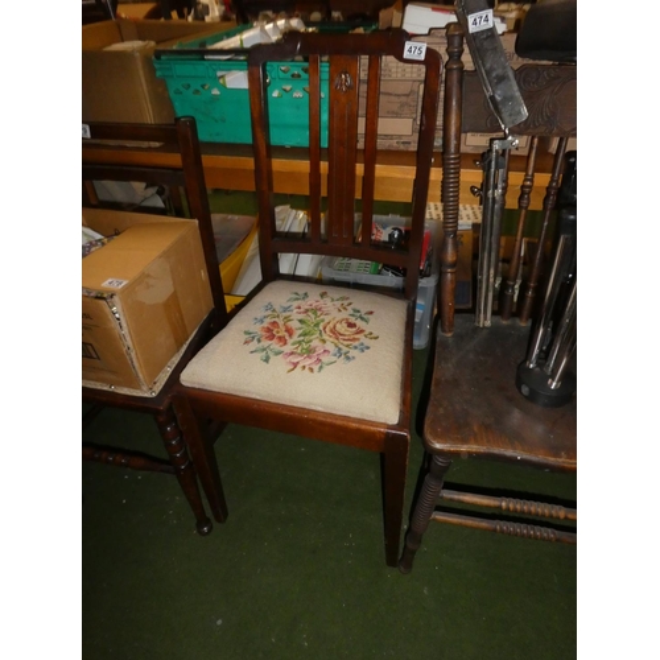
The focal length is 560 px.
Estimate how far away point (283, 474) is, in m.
1.370
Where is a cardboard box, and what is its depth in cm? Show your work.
Pixel: (140, 296)
Edges: (122, 386), (156, 215)
Apparent size = √((156 − 122)² + (386 − 215)²) = 174 px
Physical size ≈ 32.5 cm
Depth = focal length × physical size ÷ apparent size = 560 × 32.5 ÷ 174 = 104.6 cm
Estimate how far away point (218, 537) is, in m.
1.245
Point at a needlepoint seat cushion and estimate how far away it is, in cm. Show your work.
Pixel: (310, 351)
Edges: (199, 351), (400, 351)
Apparent size = 400 − 199 = 201 px
Physical size ≈ 37.1 cm
Depth = focal length × physical size ÷ apparent size = 560 × 37.1 ÷ 201 = 103.4 cm
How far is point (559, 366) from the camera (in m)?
0.913
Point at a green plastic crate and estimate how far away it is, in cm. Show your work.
Pixel: (230, 93)
Edges: (155, 66), (326, 120)
Apparent size = √((326 − 155)² + (120 − 66)²) = 179 px
Physical size ≈ 44.0 cm
Depth = focal length × physical size ÷ apparent size = 560 × 44.0 ÷ 179 = 137.7 cm
